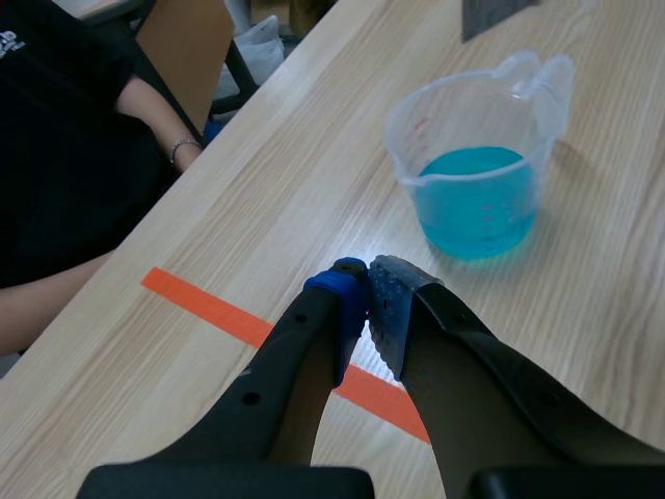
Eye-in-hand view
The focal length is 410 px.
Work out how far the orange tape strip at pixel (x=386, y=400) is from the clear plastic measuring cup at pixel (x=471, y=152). 6.9 in
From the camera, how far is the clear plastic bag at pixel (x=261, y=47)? 75.3 in
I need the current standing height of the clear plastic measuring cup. 3.3 in
